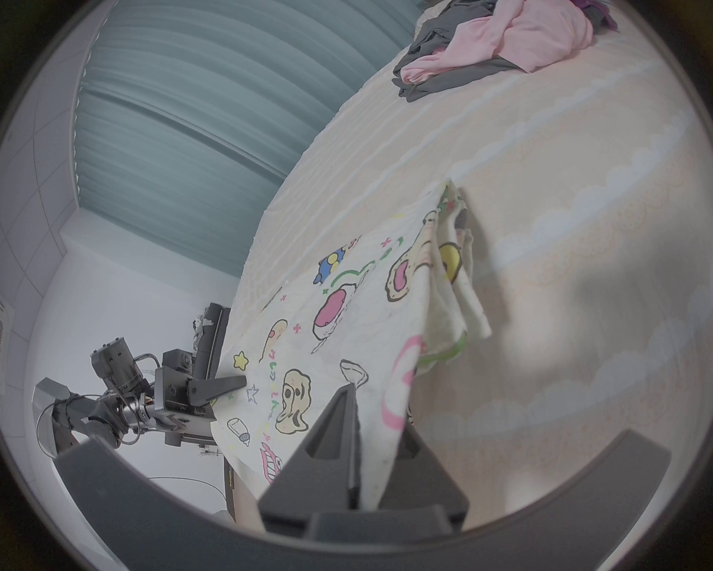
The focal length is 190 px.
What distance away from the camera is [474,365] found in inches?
3.14

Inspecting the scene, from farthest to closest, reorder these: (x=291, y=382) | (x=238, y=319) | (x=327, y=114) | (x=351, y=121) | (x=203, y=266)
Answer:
(x=203, y=266)
(x=327, y=114)
(x=238, y=319)
(x=351, y=121)
(x=291, y=382)

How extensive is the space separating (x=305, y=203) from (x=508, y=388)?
1.567 ft

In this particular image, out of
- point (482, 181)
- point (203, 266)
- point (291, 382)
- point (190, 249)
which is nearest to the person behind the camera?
point (482, 181)

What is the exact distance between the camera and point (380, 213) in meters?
0.182

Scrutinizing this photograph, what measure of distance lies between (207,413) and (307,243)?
0.939 feet

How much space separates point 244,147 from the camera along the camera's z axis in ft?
3.643

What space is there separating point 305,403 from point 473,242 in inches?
5.76

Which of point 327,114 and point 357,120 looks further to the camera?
point 327,114

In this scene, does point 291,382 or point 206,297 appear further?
point 206,297

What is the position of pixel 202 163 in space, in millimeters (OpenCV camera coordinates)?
(-1220, -973, 1109)

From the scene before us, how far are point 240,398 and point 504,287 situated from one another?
241 mm

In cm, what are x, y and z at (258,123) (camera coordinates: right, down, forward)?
(-67.7, -112.5, 99.3)

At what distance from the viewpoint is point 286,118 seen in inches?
39.48

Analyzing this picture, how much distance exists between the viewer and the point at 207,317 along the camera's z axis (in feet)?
6.142

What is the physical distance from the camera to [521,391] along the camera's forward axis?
2.32 inches

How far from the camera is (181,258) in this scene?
6.025ft

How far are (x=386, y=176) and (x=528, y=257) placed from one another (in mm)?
170

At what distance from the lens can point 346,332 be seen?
97 mm

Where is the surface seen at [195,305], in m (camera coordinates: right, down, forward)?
(-2.022, 0.244, 1.986)

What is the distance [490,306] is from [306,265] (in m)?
0.243

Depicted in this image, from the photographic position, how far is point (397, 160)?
0.633 feet

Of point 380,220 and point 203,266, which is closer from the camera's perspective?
point 380,220
